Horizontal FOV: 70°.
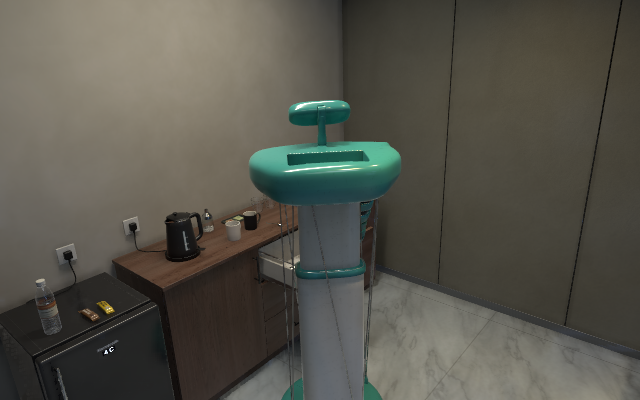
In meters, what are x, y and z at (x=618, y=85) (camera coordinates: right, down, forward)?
(1.598, -0.613, 2.452)

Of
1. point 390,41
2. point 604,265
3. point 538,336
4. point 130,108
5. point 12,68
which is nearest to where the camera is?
point 12,68

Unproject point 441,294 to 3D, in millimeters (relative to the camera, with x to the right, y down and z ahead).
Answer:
(935, 727, 3524)

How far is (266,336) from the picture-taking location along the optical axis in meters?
2.748

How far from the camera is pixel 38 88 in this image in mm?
1988

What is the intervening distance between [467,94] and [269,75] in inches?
51.20

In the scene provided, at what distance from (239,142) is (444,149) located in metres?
1.414

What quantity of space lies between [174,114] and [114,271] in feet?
2.959

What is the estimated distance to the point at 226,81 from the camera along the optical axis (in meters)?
2.746

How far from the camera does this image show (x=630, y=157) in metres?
2.509

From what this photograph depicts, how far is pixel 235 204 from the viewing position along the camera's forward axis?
9.811 ft

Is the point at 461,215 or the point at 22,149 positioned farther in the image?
the point at 461,215

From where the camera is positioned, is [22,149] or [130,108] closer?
[22,149]

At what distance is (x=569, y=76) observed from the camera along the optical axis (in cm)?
258.8

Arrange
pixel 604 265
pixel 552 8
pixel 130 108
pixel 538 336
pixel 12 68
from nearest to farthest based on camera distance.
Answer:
pixel 12 68 < pixel 130 108 < pixel 552 8 < pixel 604 265 < pixel 538 336

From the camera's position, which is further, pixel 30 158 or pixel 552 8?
pixel 552 8

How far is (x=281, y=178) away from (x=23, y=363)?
1.330m

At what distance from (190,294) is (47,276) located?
668mm

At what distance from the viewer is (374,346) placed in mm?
2964

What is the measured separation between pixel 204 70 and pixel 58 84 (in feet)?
2.606

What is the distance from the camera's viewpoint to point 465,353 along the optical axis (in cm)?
287.1

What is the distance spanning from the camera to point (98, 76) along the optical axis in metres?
2.171

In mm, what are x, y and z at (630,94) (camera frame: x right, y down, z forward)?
(1647, -560, 2430)
